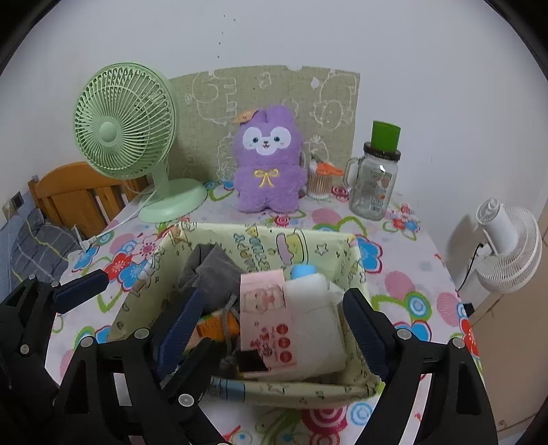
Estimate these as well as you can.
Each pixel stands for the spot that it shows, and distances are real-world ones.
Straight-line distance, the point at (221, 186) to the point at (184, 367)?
46.4 cm
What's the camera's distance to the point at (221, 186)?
49.9 cm
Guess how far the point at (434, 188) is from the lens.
45.6 cm
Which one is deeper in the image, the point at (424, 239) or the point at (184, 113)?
the point at (184, 113)
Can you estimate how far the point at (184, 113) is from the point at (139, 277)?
42.9 cm
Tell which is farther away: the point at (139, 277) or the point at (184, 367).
the point at (139, 277)
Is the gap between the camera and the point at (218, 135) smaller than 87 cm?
yes
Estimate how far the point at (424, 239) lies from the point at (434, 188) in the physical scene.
23.7 cm
